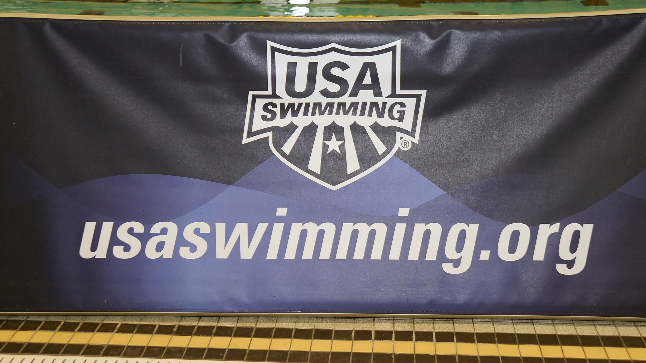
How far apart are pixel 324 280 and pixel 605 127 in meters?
1.47

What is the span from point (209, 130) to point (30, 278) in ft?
3.87

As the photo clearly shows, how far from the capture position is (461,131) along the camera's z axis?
7.11ft

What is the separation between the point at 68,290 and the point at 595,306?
2601 millimetres

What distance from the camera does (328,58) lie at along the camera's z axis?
2121 millimetres

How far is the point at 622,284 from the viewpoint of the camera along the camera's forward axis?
2.26 m

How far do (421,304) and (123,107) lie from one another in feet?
5.62

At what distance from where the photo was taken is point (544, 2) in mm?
2232

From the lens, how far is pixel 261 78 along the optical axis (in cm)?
215

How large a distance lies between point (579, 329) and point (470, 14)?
1.59 m

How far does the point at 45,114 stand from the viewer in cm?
218

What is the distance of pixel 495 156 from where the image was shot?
218 cm

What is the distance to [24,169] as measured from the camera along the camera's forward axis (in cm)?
223

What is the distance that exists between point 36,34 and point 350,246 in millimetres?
1717

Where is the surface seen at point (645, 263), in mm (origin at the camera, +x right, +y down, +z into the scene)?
(1526, 386, 2232)

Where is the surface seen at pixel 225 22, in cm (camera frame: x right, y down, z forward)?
(-43, -71, 211)

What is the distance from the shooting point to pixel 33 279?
235cm

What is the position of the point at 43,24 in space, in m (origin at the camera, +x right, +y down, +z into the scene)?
(-1.23, -0.69, 2.07)
